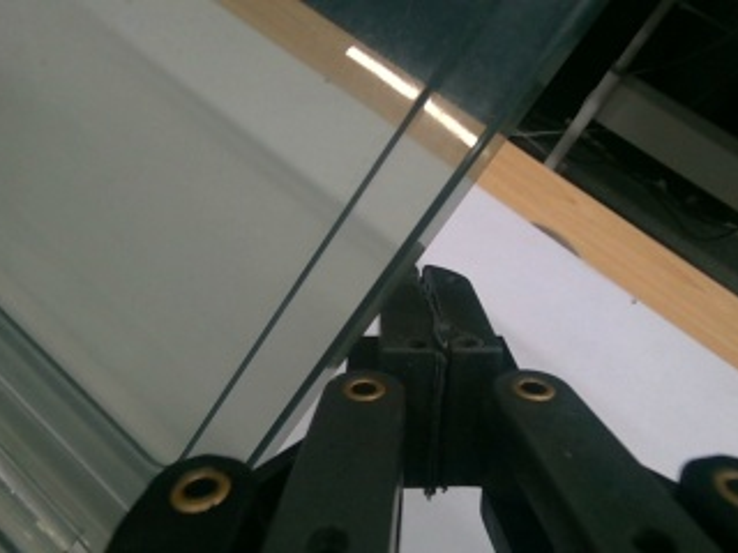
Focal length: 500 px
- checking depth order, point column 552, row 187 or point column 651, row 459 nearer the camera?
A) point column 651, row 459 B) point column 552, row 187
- A
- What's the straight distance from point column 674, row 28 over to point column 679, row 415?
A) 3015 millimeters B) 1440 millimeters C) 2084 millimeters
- B
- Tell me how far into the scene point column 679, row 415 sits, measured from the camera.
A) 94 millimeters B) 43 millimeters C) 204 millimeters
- C
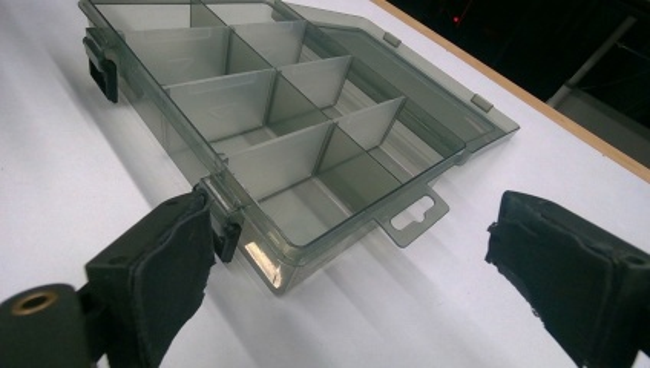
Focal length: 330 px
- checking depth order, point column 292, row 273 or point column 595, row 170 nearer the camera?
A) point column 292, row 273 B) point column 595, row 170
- A
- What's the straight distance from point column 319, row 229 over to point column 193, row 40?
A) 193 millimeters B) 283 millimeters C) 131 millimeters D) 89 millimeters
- C
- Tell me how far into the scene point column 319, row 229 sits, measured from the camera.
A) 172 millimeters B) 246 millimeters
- A
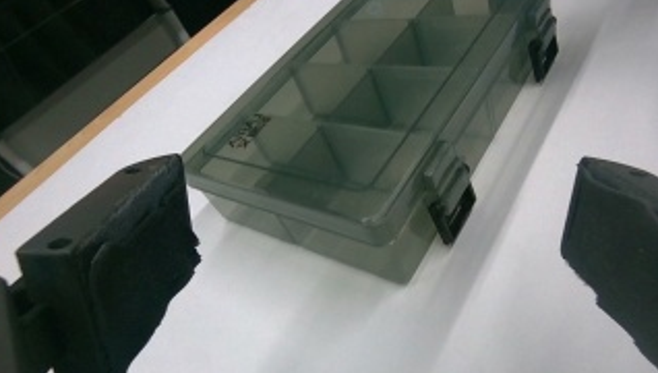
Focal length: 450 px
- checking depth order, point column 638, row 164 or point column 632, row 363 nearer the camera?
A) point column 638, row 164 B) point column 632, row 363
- B
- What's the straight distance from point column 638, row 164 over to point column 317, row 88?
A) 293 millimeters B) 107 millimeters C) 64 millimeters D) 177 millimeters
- D
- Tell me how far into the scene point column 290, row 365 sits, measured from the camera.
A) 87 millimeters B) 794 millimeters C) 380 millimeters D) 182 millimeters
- D
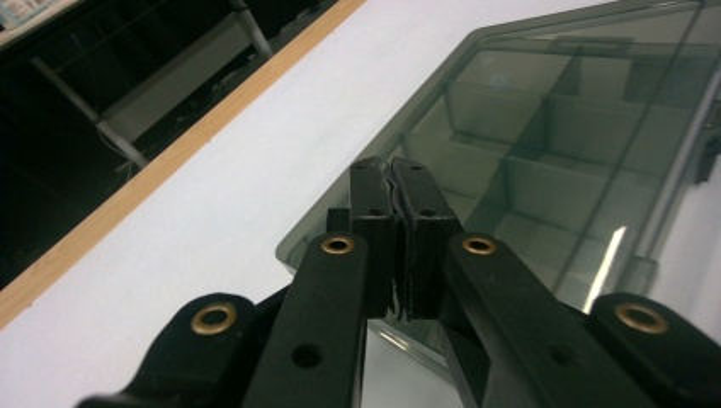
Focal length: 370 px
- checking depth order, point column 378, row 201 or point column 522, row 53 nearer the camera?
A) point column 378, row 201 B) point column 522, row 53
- A
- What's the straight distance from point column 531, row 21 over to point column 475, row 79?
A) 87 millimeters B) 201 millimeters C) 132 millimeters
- C
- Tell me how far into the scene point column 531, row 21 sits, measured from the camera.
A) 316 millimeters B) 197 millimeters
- A
